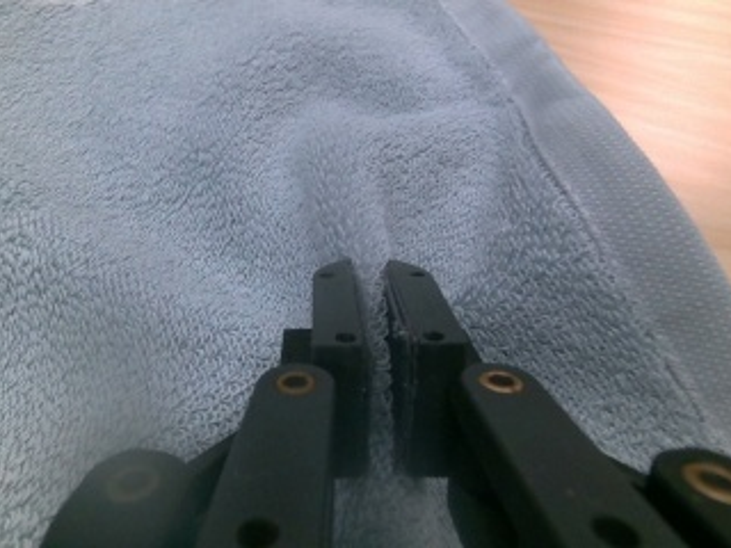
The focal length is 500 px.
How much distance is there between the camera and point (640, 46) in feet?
0.559

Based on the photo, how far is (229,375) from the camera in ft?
0.299

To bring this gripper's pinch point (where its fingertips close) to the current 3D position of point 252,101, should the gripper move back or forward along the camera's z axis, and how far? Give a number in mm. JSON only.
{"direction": "forward", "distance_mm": 28}

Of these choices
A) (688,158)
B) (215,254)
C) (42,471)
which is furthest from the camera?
(688,158)

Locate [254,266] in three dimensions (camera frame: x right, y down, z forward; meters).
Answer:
(-0.024, -0.002, 0.107)

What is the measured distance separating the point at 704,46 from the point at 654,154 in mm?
52

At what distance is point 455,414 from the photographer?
0.073 meters

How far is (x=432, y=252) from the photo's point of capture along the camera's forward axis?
4.24 inches

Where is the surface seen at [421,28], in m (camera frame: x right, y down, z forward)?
(0.018, -0.083, 0.168)

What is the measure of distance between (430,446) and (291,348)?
0.028 metres

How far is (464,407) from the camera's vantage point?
0.069 m

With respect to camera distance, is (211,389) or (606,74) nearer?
(211,389)

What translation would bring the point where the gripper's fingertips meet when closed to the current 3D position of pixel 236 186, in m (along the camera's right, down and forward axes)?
(-0.032, -0.028, 0.010)

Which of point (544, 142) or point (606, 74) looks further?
point (606, 74)

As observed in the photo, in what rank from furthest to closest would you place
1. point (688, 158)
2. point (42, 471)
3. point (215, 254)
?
point (688, 158) → point (215, 254) → point (42, 471)

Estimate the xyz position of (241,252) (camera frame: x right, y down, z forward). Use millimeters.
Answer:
(-28, -5, 110)

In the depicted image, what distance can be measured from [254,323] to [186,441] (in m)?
0.025

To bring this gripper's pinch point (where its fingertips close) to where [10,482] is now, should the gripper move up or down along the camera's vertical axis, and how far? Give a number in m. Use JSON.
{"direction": "down", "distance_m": 0.030}

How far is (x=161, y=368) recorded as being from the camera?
0.299ft

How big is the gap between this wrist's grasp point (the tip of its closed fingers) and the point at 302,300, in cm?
1.8

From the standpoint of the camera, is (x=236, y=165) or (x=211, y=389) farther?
(x=236, y=165)

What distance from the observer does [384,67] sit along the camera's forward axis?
0.151 m

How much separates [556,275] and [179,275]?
77 mm

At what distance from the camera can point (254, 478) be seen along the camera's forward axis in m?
0.053

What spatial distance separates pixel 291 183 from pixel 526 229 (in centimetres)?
5.5

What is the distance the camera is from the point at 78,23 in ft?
0.542
